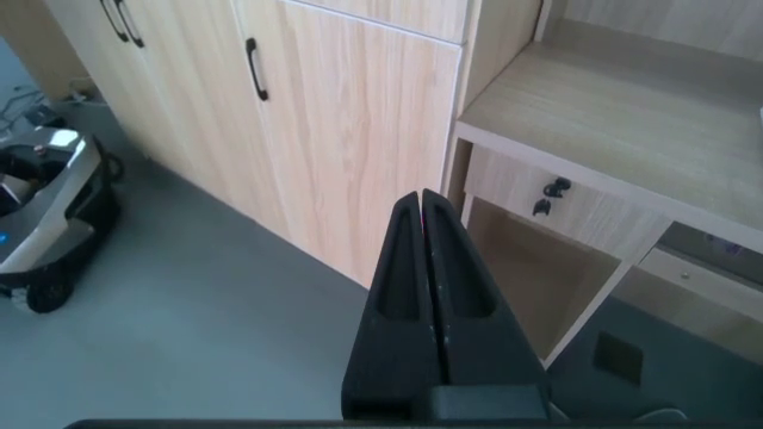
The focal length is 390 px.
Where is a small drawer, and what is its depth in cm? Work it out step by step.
Location: (591, 216)
Edges: (470, 167), (655, 242)
Size in the image = √((655 − 470)² + (242 − 167)²) = 200 px
Physical size ≈ 28.5 cm
Depth = focal length × physical size ÷ size in the image = 390 × 28.5 ÷ 200 = 55.6 cm
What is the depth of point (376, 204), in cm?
81.0
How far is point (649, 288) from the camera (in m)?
1.097
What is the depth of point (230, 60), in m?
0.762
